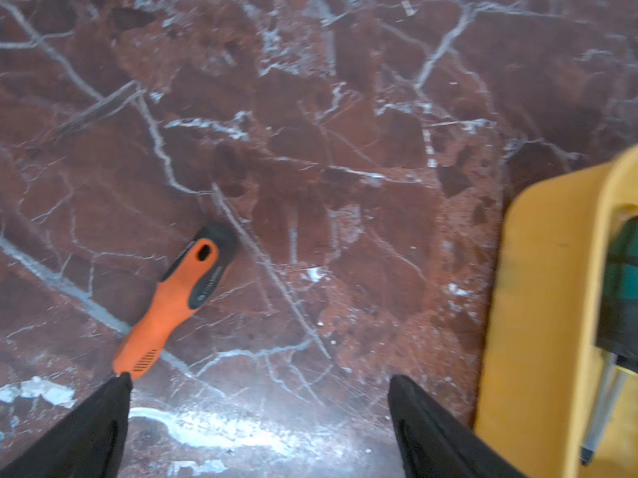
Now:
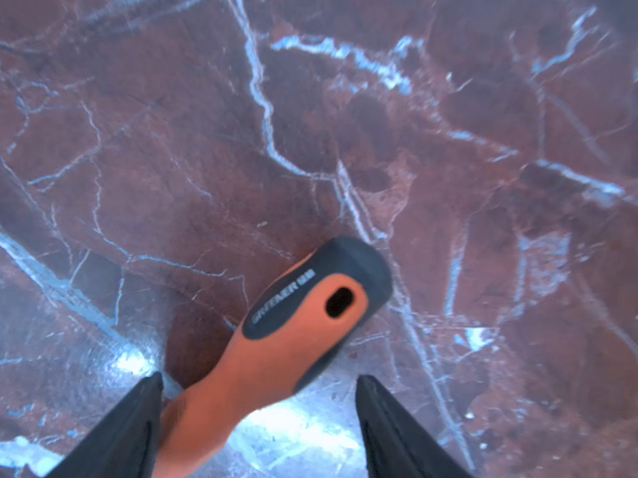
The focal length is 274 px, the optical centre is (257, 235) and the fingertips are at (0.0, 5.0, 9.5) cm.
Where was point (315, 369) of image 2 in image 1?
[196, 290]
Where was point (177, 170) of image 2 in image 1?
[118, 201]
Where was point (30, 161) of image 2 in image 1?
[32, 207]
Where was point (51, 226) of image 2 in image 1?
[46, 242]
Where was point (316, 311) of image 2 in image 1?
[192, 259]
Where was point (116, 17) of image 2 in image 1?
[76, 123]
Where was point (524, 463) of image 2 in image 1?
[362, 350]
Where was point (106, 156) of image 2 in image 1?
[76, 198]
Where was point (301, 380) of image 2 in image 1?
[190, 297]
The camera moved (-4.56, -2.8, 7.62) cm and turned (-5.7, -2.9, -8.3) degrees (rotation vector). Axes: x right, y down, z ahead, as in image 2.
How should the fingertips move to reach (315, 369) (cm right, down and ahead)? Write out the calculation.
Match in image 1: (196, 290)
Lens distortion: small
Corrected for the turn = (196, 290) rotated by (5.7, 2.9, 8.3) degrees = (206, 254)
Shift in y = 254 - 369 = -115 px
Pixels from centre = 254 - 235 = 19 px
Depth = (focal length · move down - pixels from centre · move ahead) / shift = (274 · (-2.8) - 19 · 7.62) / (-115) = (-767.2 - 144.78) / (-115) = -911.98 / (-115) = 7.9 cm
Right of the camera ≈ 1.7 cm
Down from the camera ≈ 3.6 cm
Offset = (right, down, depth) - fingertips = (1.7, 3.6, 7.9) - (0.0, 5.0, 9.5) = (1.7, -1.4, -1.6) cm
Between the fingers? no
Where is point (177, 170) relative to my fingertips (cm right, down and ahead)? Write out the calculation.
Match in image 1: (118, 201)
Lens distortion: small
Corrected for the turn = (118, 201) rotated by (5.7, 2.9, 8.3) degrees = (141, 155)
Shift in x = 141 - 177 = -36 px
Pixels from centre = 141 - 257 = -116 px
Depth = (focal length · move right - pixels from centre · move ahead) / shift = (274 · (-4.56) - (-116) · 7.62) / (-36) = (-1249.44 - (-883.92)) / (-36) = -365.52 / (-36) = 10.2 cm
Right of the camera = (x - centre x) · depth / focal length = (177 - 257) · 10.2 / 274 = -3.0 cm
Down from the camera = (y - centre y) · depth / focal length = (170 - 235) · 10.2 / 274 = -2.4 cm
Offset = (right, down, depth) - fingertips = (-3.0, -2.4, 10.2) - (0.0, 5.0, 9.5) = (-3.0, -7.4, 0.7) cm
Between the fingers? no
